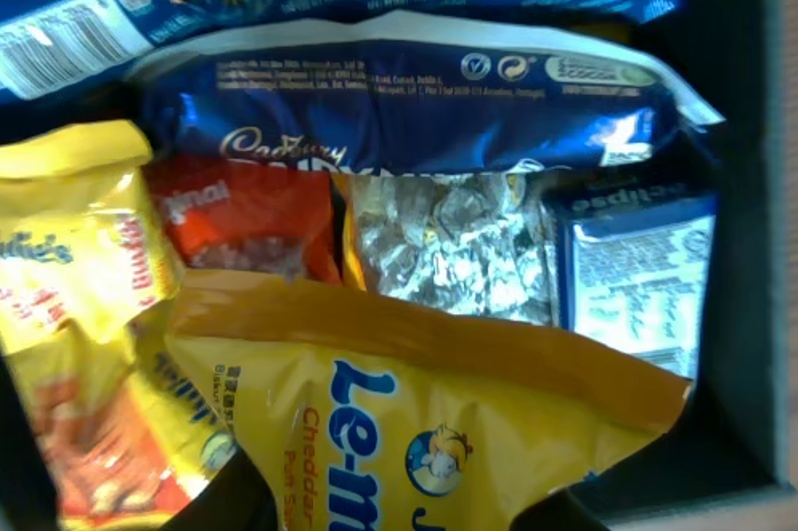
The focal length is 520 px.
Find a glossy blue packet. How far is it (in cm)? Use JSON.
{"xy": [48, 18], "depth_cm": 11.3}
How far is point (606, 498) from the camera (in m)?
0.140
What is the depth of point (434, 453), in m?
0.061
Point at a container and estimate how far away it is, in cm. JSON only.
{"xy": [716, 464], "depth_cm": 13.9}
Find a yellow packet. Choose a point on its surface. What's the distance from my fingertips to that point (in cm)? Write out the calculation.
Where the fingertips would meet: pixel (377, 427), depth ≈ 9.5 cm
Yellow packet: pixel (416, 416), depth ≈ 6.3 cm
Ahead = object depth - fingertip depth = 6.3 - 9.5 = -3.2 cm
Right of the fingertips ≈ 0.5 cm
Down from the fingertips ≈ -1.3 cm
Total distance = √(ahead² + right² + down²) = √((-3.2)² + 0.5² + (-1.3)²) = 3.5 cm
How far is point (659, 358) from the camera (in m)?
0.142
